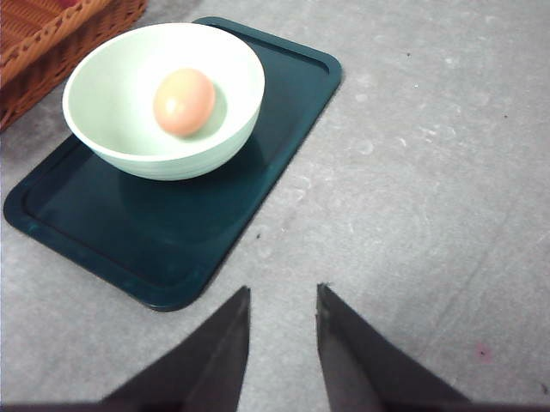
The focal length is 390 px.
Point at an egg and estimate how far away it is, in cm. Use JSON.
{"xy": [186, 94], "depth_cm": 28.3}
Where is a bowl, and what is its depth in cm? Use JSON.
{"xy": [109, 90], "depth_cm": 28.5}
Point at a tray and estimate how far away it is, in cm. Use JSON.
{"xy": [153, 238], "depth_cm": 27.0}
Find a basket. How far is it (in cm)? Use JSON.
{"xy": [46, 38], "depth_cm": 28.6}
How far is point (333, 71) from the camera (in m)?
0.351
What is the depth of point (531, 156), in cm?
31.3
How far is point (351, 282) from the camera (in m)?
0.258
